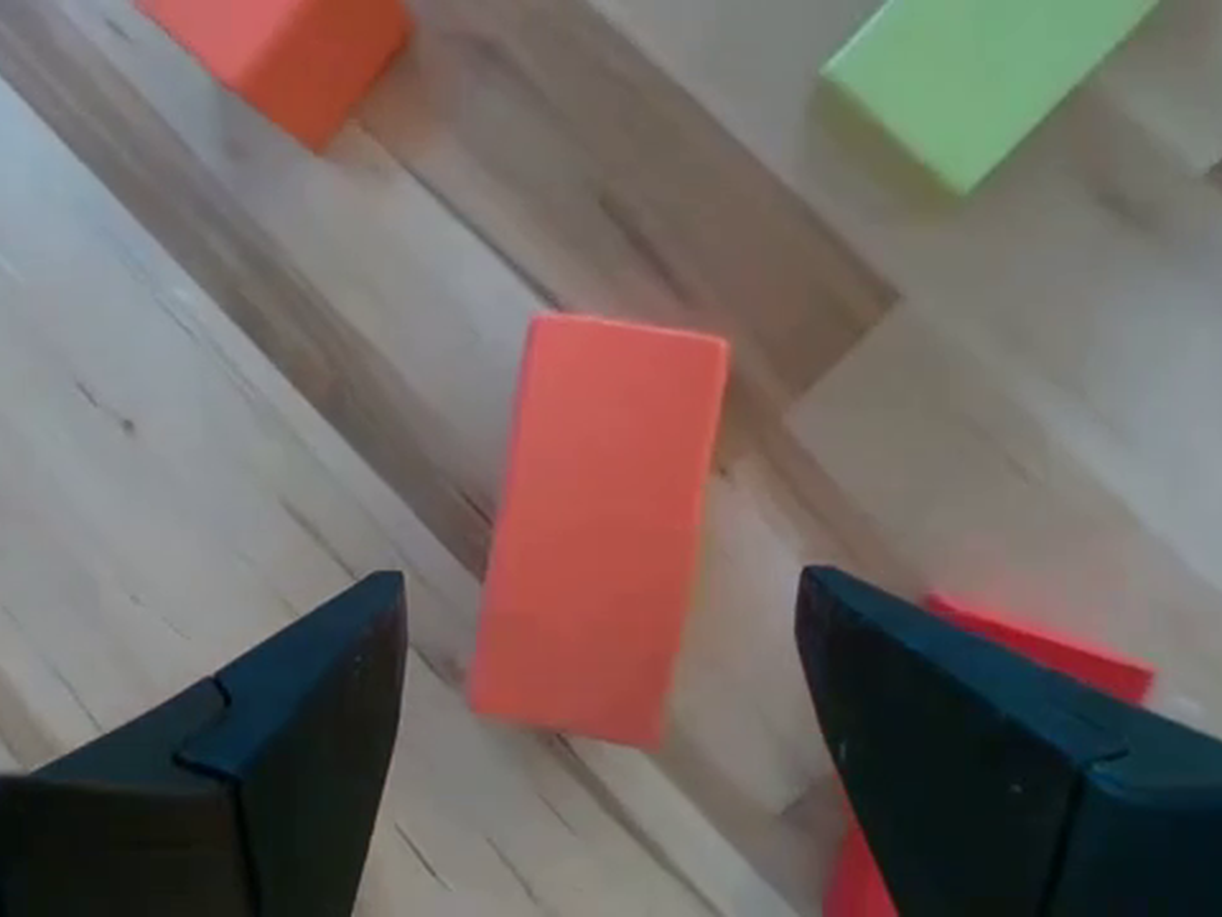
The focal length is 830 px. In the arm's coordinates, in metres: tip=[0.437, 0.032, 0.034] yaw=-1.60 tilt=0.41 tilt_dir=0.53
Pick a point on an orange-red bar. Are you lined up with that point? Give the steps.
Orange-red bar: at (599, 526)
Going straight down, the gripper lands at: (623, 588)
Error right in the picture ≈ -0.004 m
Error up in the picture ≈ 0.009 m
Picture right, in the arm's axes = (cos(yaw), sin(yaw)) = (cos(-1.60), sin(-1.60)) = (-0.029, -1.000)
Picture up, in the arm's axes = (-sin(yaw), cos(yaw)) = (1.000, -0.029)
Move = error right * picture right + error up * picture up = -0.004 * (-0.029, -1.000) + 0.009 * (1.000, -0.029) = (0.009, 0.004) m
New position = tip + move = (0.437, 0.032) + (0.009, 0.004) = (0.446, 0.036) m
Distance to move = sqrt(0.009^2 + 0.004^2) = 0.010 m
Lined up (within 0.02 m)? 0.010 < 0.02, so yes
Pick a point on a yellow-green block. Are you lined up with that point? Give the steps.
Yellow-green block: at (976, 80)
Going straight down, the gripper lands at: (623, 588)
Error right in the picture ≈ 0.050 m
Error up in the picture ≈ 0.075 m
Picture right, in the arm's axes = (cos(yaw), sin(yaw)) = (cos(-1.60), sin(-1.60)) = (-0.029, -1.000)
Picture up, in the arm's axes = (-sin(yaw), cos(yaw)) = (1.000, -0.029)
Move = error right * picture right + error up * picture up = 0.050 * (-0.029, -1.000) + 0.075 * (1.000, -0.029) = (0.074, -0.052) m
New position = tip + move = (0.437, 0.032) + (0.074, -0.052) = (0.511, -0.020) m
Distance to move = sqrt(0.074^2 + (-0.052)^2) = 0.090 m
Lined up (within 0.02 m)? 0.090 >= 0.02, so no
